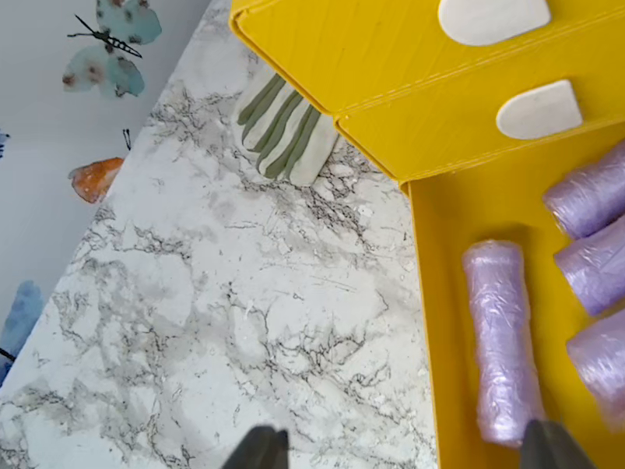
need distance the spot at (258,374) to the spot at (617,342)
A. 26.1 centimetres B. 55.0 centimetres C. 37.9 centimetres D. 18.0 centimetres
A

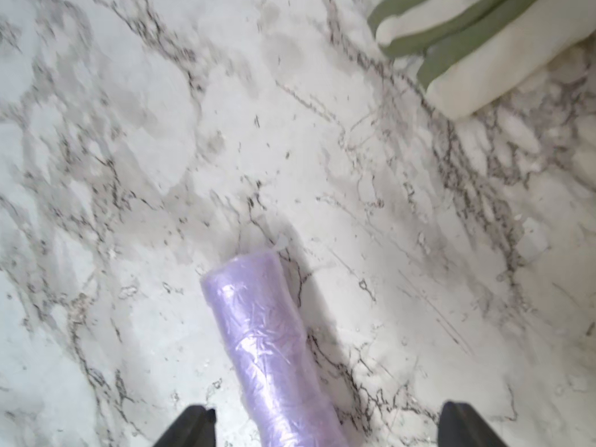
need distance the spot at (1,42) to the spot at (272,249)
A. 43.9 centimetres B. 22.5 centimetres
B

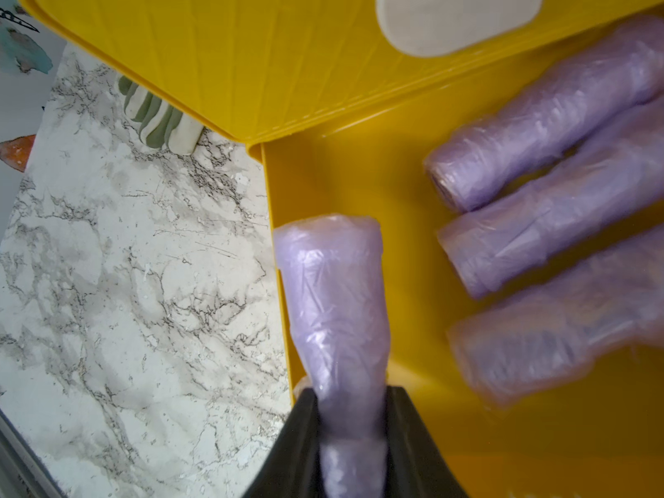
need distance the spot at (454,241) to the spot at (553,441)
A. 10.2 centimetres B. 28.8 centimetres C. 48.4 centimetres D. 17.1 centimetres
A

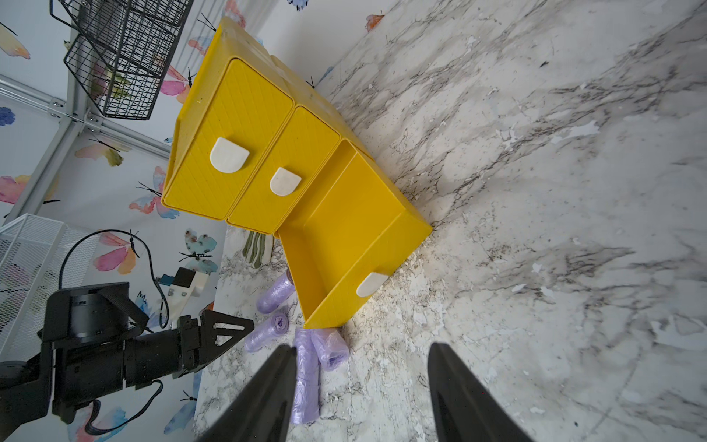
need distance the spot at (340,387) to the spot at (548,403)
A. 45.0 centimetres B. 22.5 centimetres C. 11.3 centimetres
B

